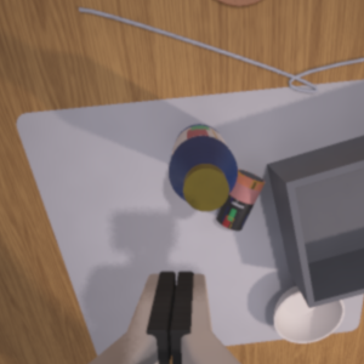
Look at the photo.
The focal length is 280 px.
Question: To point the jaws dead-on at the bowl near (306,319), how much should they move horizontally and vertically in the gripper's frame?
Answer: 16cm right, then 23cm down

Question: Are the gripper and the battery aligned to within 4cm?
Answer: no

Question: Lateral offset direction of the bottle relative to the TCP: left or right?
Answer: right

